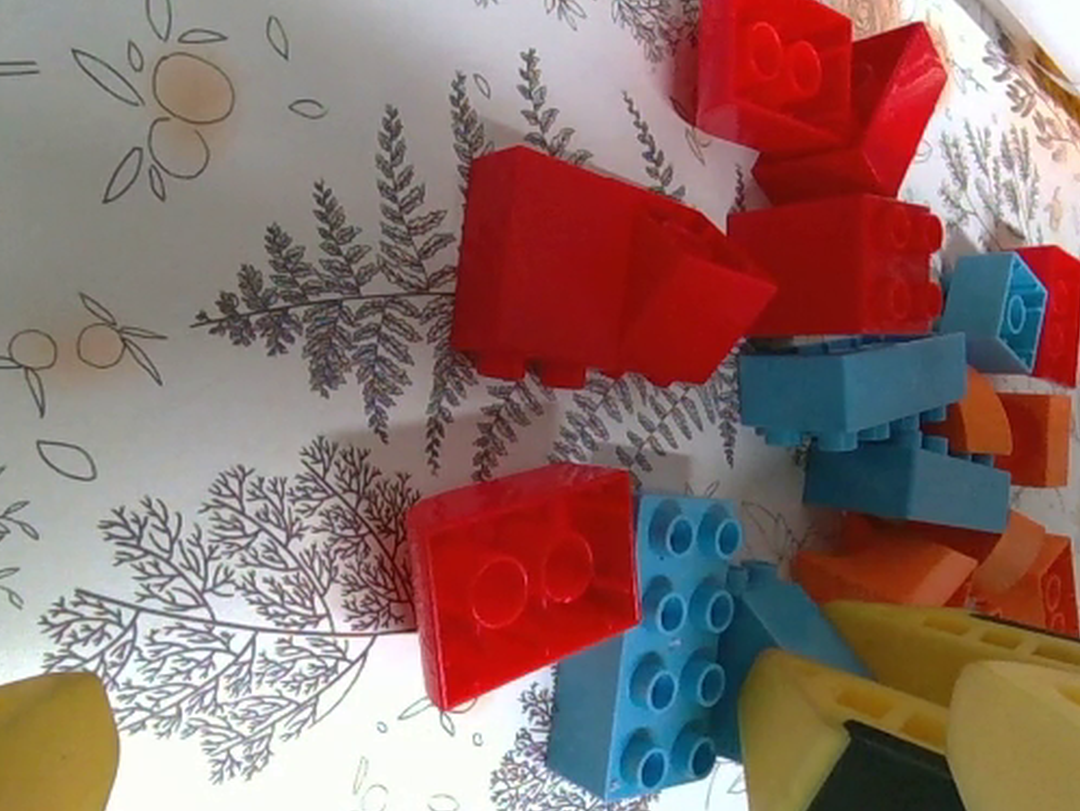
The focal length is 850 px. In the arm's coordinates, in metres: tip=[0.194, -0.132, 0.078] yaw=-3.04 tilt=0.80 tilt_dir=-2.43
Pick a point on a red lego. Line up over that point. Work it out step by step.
Red lego: at (523, 569)
Spot straight below the gripper: (278, 592)
Gap right in the image ≈ 0.037 m
Gap up in the image ≈ 0.002 m
Image right, in the arm's axes = (cos(yaw), sin(yaw)) = (cos(-3.04), sin(-3.04)) = (-0.995, -0.101)
Image up, in the arm's axes = (-sin(yaw), cos(yaw)) = (0.101, -0.995)
Move = gap right × image right + gap up × image up = 0.037 × (-0.995, -0.101) + 0.002 × (0.101, -0.995) = (-0.037, -0.006) m
Goal = tip + move = (0.194, -0.132) + (-0.037, -0.006) = (0.157, -0.138) m
Length of the move = √((-0.037)² + (-0.006)²) = 0.037 m
Lined up before the move (within 0.02 m)? 0.037 ≥ 0.02, so no
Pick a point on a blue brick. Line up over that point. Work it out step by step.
Blue brick: at (640, 692)
Spot straight below the gripper: (278, 592)
Gap right in the image ≈ 0.068 m
Gap up in the image ≈ -0.028 m
Image right, in the arm's axes = (cos(yaw), sin(yaw)) = (cos(-3.04), sin(-3.04)) = (-0.995, -0.101)
Image up, in the arm's axes = (-sin(yaw), cos(yaw)) = (0.101, -0.995)
Move = gap right × image right + gap up × image up = 0.068 × (-0.995, -0.101) + (-0.028) × (0.101, -0.995) = (-0.070, 0.021) m
Goal = tip + move = (0.194, -0.132) + (-0.070, 0.021) = (0.124, -0.111) m
Length of the move = √((-0.070)² + 0.021²) = 0.073 m
Lined up before the move (within 0.02 m)? 0.073 ≥ 0.02, so no
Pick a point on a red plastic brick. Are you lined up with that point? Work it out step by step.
Red plastic brick: at (775, 48)
Spot straight below the gripper: (278, 592)
Gap right in the image ≈ 0.112 m
Gap up in the image ≈ 0.111 m
Image right, in the arm's axes = (cos(yaw), sin(yaw)) = (cos(-3.04), sin(-3.04)) = (-0.995, -0.101)
Image up, in the arm's axes = (-sin(yaw), cos(yaw)) = (0.101, -0.995)
Move = gap right × image right + gap up × image up = 0.112 × (-0.995, -0.101) + 0.111 × (0.101, -0.995) = (-0.100, -0.122) m
Goal = tip + move = (0.194, -0.132) + (-0.100, -0.122) = (0.094, -0.254) m
Length of the move = √((-0.100)² + (-0.122)²) = 0.158 m
Lined up (within 0.02 m)? 0.158 ≥ 0.02, so no
